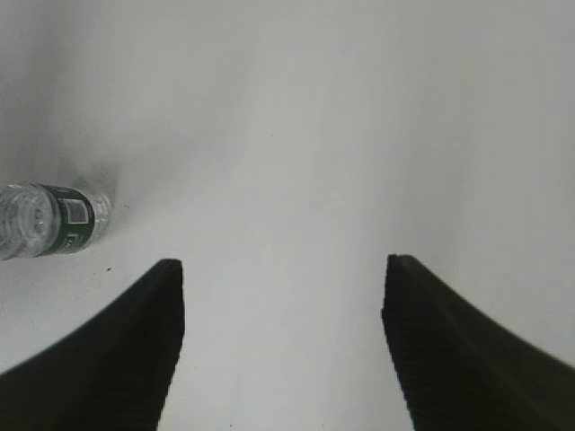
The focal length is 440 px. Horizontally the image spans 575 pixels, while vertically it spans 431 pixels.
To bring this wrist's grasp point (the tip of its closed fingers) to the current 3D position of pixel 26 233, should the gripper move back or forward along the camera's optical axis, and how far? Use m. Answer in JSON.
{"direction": "forward", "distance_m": 0.209}

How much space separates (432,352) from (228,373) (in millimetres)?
351

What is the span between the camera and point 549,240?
0.39m

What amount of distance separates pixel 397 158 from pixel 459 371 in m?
0.34

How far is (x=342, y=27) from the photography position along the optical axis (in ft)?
1.35

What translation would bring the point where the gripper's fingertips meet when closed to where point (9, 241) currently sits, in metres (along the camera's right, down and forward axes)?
(-0.202, 0.006, 0.202)

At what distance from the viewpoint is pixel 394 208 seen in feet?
1.31

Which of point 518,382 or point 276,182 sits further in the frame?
point 276,182

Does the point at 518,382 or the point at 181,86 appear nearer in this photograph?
the point at 518,382

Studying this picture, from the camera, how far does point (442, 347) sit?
3.27 inches

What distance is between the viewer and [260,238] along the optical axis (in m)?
0.41

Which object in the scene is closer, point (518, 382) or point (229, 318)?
point (518, 382)

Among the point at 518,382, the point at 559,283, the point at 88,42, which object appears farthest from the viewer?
the point at 88,42

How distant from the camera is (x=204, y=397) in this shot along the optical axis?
0.41m

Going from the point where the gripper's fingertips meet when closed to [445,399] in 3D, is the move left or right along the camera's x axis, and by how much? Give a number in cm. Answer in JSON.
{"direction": "right", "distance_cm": 3.0}

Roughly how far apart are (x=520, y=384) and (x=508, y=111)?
38.3cm

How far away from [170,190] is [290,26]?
192 millimetres

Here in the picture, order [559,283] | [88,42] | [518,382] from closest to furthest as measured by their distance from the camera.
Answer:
[518,382] → [559,283] → [88,42]

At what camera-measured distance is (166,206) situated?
16.38 inches

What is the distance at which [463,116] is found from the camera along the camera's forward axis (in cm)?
39.9

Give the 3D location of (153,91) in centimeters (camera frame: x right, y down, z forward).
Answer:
(-13.0, -10.3, 42.3)

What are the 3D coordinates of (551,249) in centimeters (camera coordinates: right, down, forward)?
(22.8, 4.4, 38.7)

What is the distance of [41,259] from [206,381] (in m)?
0.19

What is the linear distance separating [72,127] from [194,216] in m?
0.15

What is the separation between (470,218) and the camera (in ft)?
1.29

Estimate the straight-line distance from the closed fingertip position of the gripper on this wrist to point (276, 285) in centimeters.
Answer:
28.9

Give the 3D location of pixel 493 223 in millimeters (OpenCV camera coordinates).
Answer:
(180, 21, 392)
